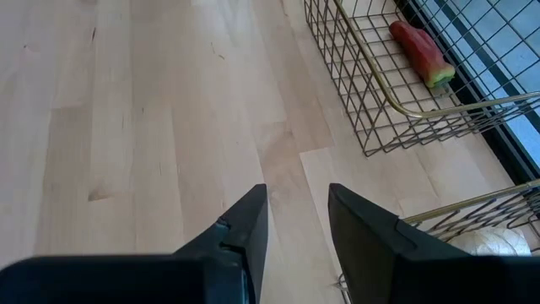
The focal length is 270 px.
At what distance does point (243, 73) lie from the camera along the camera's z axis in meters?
0.38

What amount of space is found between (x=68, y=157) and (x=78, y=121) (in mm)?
49

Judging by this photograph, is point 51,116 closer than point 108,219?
No

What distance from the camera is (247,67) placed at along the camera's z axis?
38.0cm

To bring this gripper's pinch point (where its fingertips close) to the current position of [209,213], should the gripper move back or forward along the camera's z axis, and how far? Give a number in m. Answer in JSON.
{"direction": "forward", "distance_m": 0.179}

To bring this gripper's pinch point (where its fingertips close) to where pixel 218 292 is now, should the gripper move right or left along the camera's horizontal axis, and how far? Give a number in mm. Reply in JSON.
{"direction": "left", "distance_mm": 18}

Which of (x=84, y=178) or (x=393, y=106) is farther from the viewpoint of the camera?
(x=84, y=178)

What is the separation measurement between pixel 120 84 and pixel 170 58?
0.245 ft

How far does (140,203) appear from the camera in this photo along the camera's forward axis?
288 mm

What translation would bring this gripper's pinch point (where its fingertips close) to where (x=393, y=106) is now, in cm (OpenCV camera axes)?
(8.6, -5.4, 10.2)

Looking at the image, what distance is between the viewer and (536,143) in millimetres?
326

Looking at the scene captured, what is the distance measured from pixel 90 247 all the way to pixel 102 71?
0.23 meters

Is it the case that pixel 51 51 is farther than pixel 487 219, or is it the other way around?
pixel 51 51

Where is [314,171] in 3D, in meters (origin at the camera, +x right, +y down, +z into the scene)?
(0.052, 0.022, 0.316)

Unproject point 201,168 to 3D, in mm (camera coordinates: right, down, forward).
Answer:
(-77, 18, 310)

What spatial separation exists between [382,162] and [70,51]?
441 millimetres

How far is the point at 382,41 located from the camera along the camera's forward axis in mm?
417

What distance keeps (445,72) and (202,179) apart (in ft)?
1.09

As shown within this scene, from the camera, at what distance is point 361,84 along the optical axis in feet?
1.24

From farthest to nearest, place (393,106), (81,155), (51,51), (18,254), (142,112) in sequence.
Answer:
1. (51,51)
2. (142,112)
3. (81,155)
4. (18,254)
5. (393,106)

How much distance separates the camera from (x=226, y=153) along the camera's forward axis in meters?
0.32

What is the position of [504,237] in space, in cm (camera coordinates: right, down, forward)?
(20.7, 7.5, 23.8)

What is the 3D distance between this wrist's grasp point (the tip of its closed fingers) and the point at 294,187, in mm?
199

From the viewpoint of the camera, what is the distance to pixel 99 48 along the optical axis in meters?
0.38

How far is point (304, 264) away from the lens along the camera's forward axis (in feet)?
0.89

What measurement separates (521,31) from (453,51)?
0.247 feet

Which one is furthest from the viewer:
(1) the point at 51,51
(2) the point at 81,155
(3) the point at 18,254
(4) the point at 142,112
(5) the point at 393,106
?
(1) the point at 51,51
